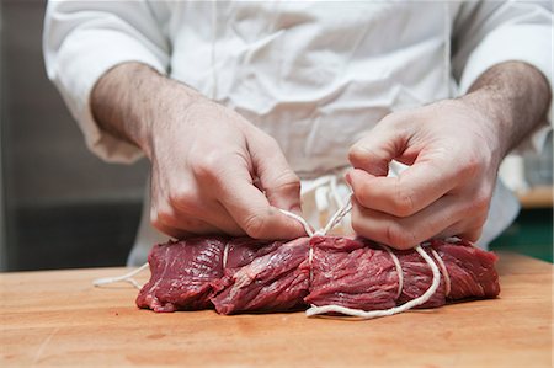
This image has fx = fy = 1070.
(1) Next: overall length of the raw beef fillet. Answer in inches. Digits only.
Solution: 9
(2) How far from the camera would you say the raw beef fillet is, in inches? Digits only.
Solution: 29
